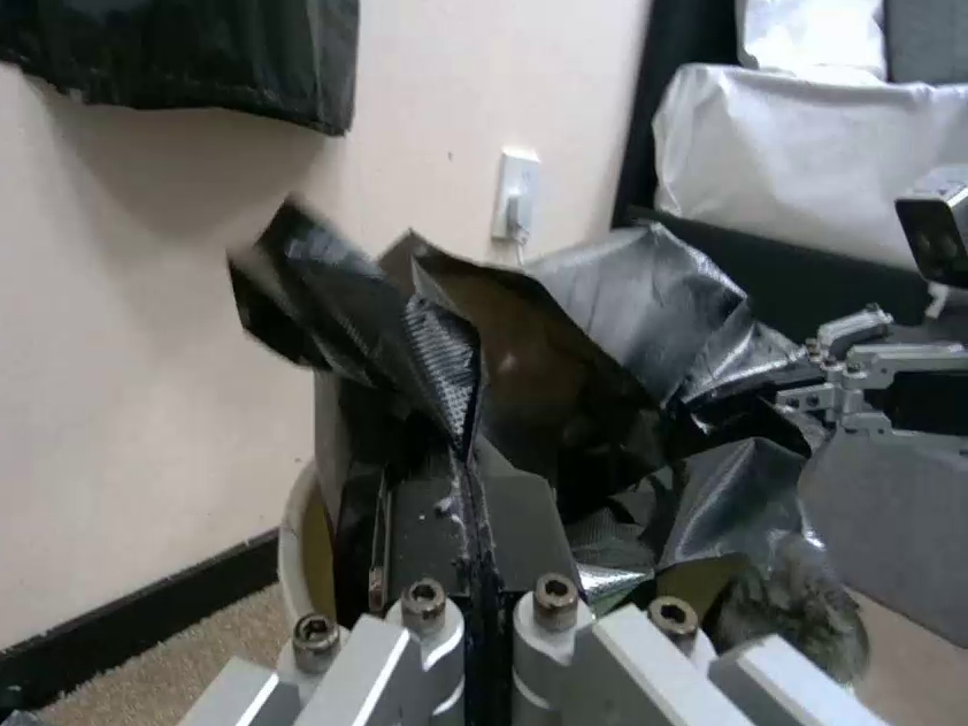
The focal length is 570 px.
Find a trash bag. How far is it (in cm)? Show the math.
Location: (277, 59)
Opposite edges: (20, 67), (355, 67)
Apparent size = 355 - 20 = 335 px
Real size ~ 23.7 cm
Distance from the camera = focal length * real size / apparent size = 570 * 23.7 / 335 = 40.3 cm
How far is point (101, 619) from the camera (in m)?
0.519
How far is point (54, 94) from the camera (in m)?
0.390
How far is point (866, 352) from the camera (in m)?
0.289
